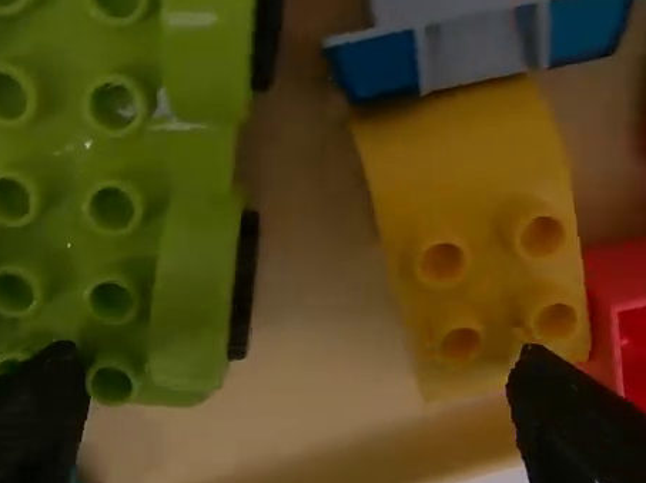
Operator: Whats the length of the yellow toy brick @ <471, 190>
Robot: 4.8 centimeters
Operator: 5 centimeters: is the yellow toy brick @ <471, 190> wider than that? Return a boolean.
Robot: false
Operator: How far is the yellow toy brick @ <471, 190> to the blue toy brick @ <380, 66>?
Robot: 2.5 centimeters
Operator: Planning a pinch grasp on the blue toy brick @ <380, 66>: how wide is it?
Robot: 1.3 centimeters
